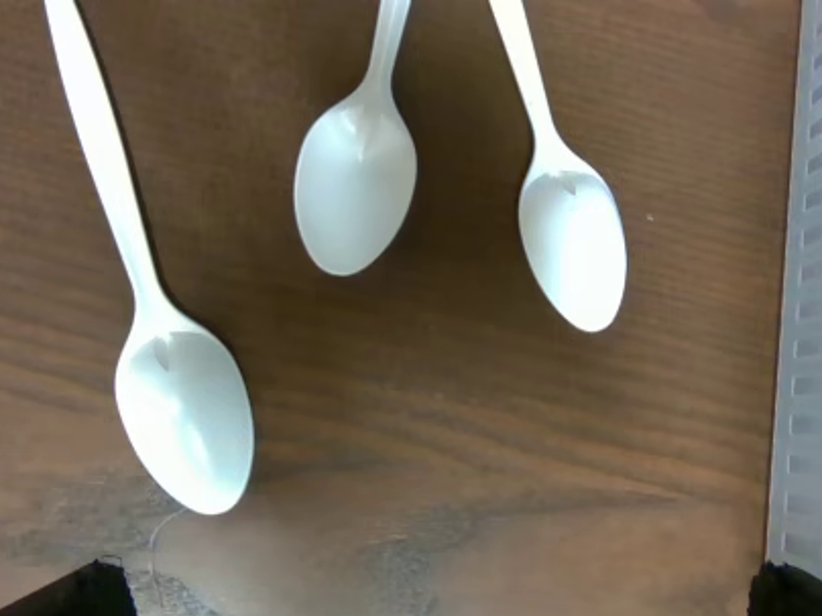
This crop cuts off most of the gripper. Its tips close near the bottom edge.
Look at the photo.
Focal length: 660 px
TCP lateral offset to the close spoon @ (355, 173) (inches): 1 left
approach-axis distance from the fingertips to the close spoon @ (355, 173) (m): 0.14
